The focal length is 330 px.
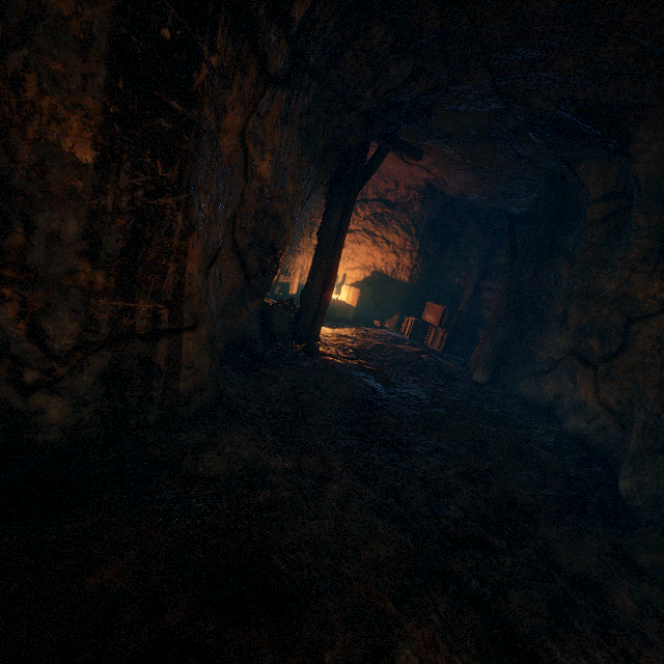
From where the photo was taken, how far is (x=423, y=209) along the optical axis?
10172 millimetres

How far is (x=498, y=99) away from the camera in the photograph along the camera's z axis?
471cm

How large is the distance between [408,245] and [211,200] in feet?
28.5

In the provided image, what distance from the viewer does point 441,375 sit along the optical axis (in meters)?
7.46

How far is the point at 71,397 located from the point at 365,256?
32.0ft

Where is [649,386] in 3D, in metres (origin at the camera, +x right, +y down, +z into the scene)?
(4.10, 0.70, 4.28)

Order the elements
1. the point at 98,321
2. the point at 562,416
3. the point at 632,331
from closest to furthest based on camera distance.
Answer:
1. the point at 98,321
2. the point at 632,331
3. the point at 562,416

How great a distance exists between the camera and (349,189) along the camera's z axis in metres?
6.15

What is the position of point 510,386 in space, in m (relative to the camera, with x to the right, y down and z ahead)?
(3.99, 1.21, 7.40)

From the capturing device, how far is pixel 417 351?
8.27 metres

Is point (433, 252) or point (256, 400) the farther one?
point (433, 252)

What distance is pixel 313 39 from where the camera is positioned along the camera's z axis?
3.77 meters

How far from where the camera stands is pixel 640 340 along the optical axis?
443 cm

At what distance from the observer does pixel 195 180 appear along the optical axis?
100 inches

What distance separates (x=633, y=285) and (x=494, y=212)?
639 centimetres

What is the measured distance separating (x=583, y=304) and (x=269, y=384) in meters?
5.25

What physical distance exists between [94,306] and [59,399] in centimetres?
68

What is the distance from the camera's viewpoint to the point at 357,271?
37.5ft

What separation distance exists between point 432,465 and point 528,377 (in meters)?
4.83

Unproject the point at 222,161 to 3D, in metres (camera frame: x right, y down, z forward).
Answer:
(-0.99, -1.55, 3.01)

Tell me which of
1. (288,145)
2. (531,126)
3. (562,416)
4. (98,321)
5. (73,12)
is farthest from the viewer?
(562,416)

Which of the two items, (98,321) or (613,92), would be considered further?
(613,92)
